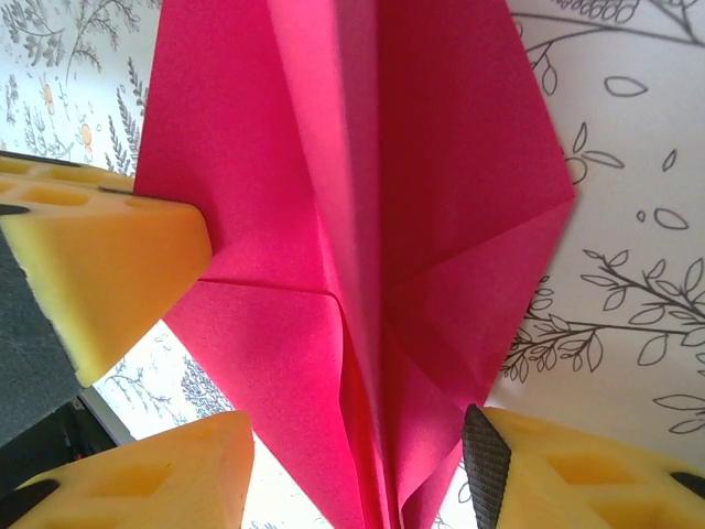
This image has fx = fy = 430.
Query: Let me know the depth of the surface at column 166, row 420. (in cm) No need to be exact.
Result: 24
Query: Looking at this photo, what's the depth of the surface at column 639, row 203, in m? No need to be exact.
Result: 0.07
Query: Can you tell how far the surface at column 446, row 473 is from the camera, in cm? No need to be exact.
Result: 11
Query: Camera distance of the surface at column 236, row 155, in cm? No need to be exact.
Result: 10
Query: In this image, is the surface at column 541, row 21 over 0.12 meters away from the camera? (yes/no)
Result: no
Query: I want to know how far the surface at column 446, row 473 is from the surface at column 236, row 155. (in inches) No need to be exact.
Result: 4
